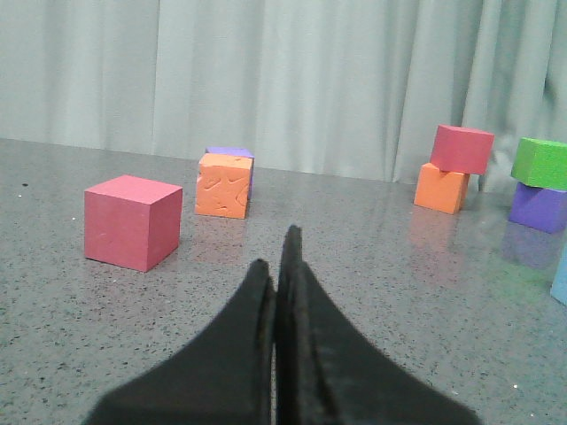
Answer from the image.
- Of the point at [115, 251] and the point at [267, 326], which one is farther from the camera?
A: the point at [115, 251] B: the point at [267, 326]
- A
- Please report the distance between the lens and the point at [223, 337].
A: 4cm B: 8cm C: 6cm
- B
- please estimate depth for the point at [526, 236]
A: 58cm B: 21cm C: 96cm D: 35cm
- A
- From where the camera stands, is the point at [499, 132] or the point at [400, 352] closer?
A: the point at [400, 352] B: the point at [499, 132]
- A
